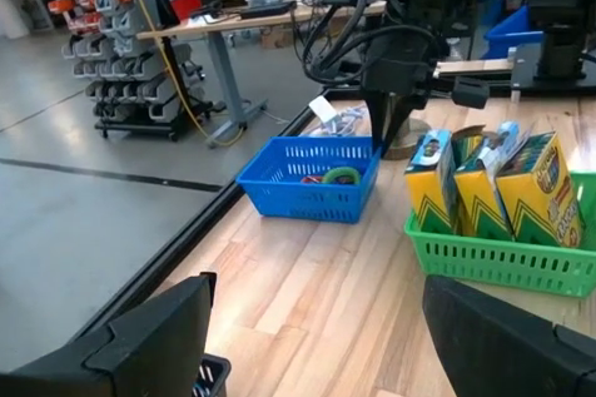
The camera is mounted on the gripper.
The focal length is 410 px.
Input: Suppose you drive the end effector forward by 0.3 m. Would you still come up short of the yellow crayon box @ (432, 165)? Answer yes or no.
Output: no
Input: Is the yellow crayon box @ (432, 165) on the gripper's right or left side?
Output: That's right.
